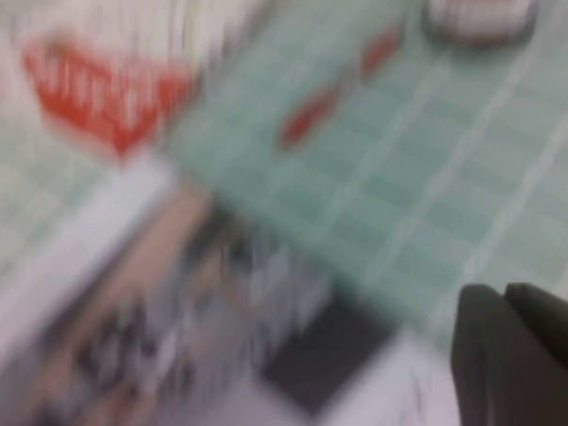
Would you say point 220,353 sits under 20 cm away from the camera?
No.

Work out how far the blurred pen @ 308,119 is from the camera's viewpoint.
Estimated at 42.2 cm.

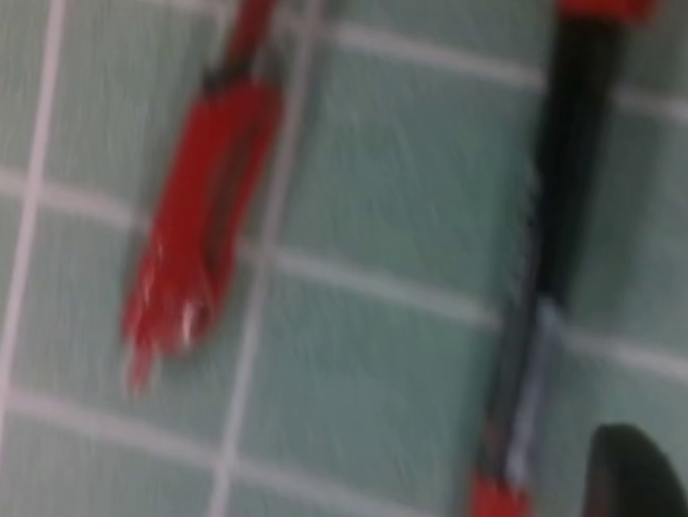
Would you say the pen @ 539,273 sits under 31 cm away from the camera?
Yes.

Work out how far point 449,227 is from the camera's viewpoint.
Estimated at 17.4 cm.

